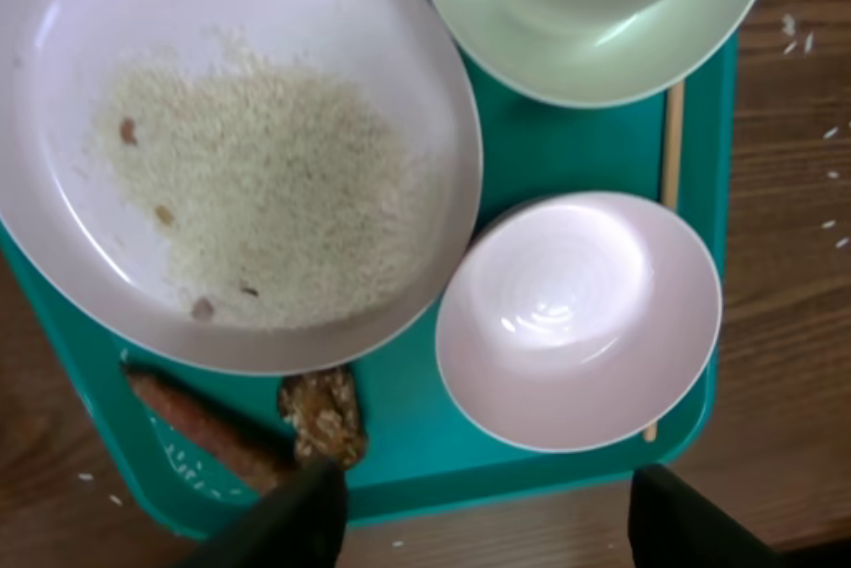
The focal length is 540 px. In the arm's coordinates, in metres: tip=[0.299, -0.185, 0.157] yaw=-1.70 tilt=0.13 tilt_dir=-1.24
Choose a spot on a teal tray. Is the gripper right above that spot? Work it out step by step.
Teal tray: pixel (439, 467)
Where the gripper would land: (449, 237)
Error right in the picture ≈ -0.007 m
Error up in the picture ≈ -0.139 m
Picture right, in the arm's axes = (cos(yaw), sin(yaw)) = (cos(-1.70), sin(-1.70)) = (-0.129, -0.992)
Picture up, in the arm's axes = (-sin(yaw), cos(yaw)) = (0.992, -0.129)
Move = error right × picture right + error up × picture up = -0.007 × (-0.129, -0.992) + (-0.139) × (0.992, -0.129) = (-0.137, 0.025) m
Target = tip + move = (0.299, -0.185) + (-0.137, 0.025) = (0.162, -0.160) m
Length of the move = √((-0.137)² + 0.025²) = 0.139 m
Lined up (within 0.02 m)? 0.139 ≥ 0.02, so no
